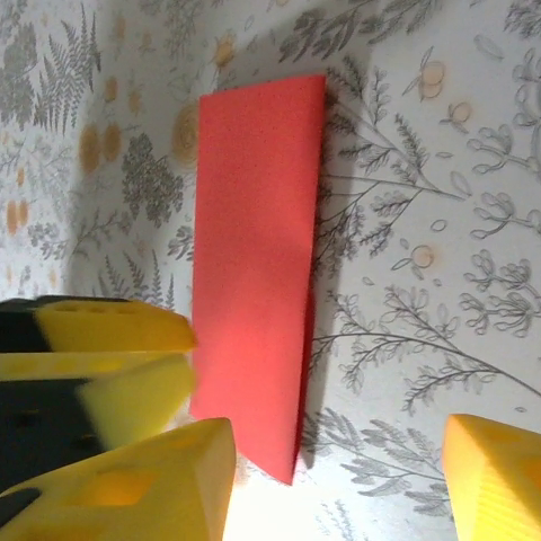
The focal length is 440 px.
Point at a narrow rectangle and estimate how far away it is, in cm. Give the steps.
Location: (257, 259)
Edges: (249, 459), (263, 83)
Apparent size = √((263 − 249)² + (459 − 83)²) = 376 px
Physical size ≈ 19.7 cm
Depth = focal length × physical size / apparent size = 440 × 19.7 / 376 = 23.1 cm
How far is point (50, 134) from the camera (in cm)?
41.3
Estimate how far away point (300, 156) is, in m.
0.205
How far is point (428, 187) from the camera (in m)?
0.170
